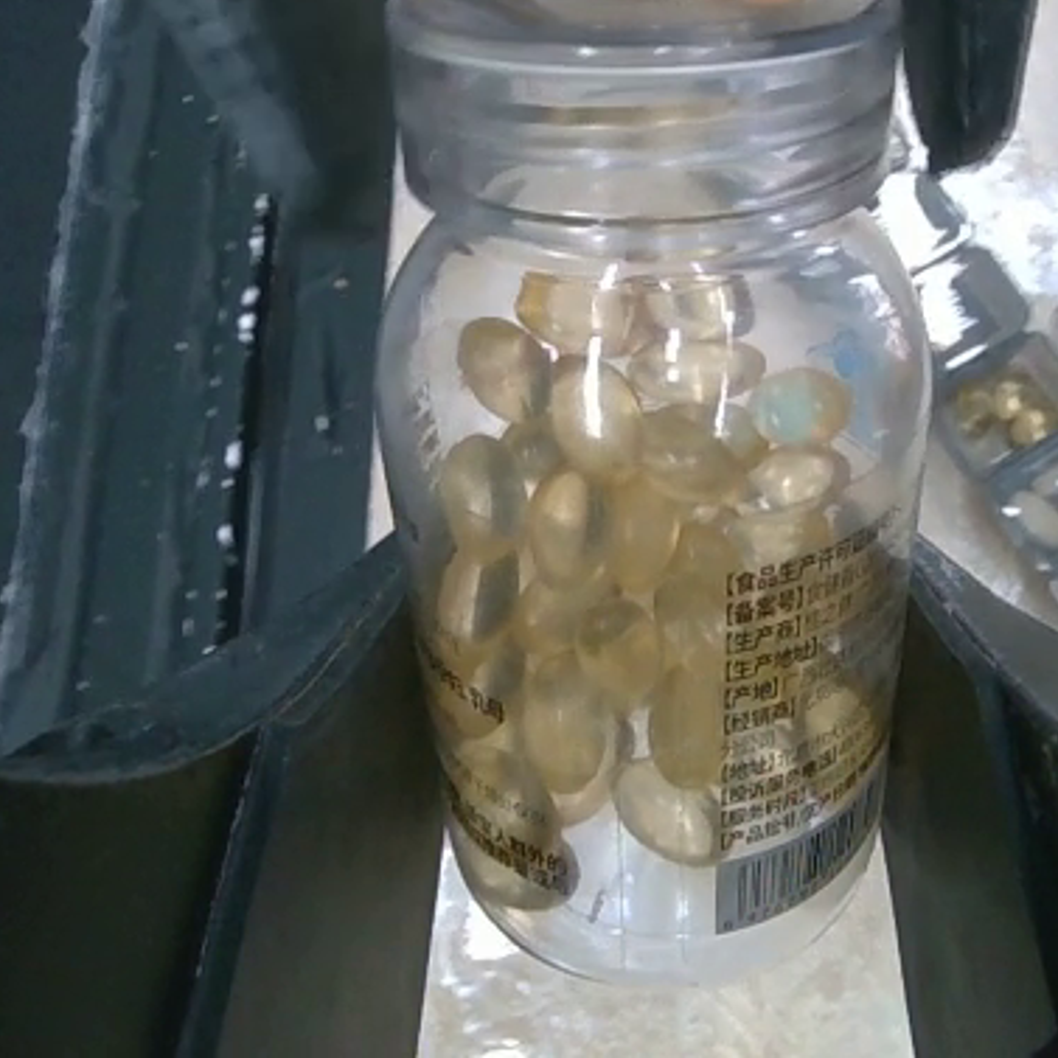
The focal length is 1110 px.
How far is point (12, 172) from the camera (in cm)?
35.1
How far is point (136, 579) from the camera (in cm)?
31.8
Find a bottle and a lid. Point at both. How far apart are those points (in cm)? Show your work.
Bottle: pixel (658, 355), depth ≈ 8.2 cm
Lid: pixel (700, 68), depth ≈ 7.2 cm
Difference across the image ≈ 1.8 cm
Depth difference = 8.2 − 7.2 = 1.0 cm
Straight-line distance = √(difference across the image² + depth difference²) = √(1.8² + 1.0²) = 2.1 cm
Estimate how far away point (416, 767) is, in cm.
11.4
